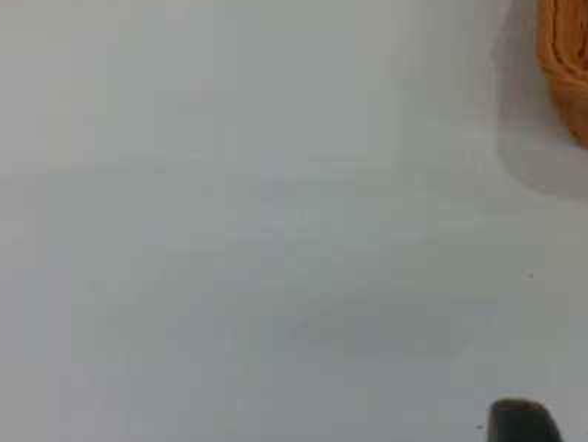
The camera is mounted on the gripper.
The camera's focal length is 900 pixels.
Of the spot at 9,28 and the spot at 221,270, the more distant from the viewpoint is the spot at 9,28.
From the viewpoint of this photo, the spot at 368,377 is 49.3 cm away.
The distance between the lens and the spot at 22,31 is 62.6 cm.
The distance between the lens and the spot at 157,367 is 50.6 cm.
The spot at 42,80 has a depth from the camera of 60.6 cm.
